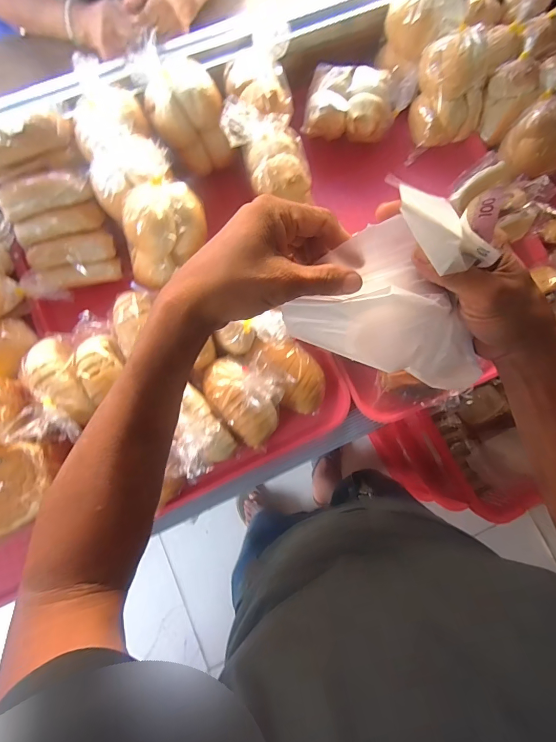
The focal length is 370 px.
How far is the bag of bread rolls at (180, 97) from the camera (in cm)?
56.8
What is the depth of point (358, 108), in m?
0.60
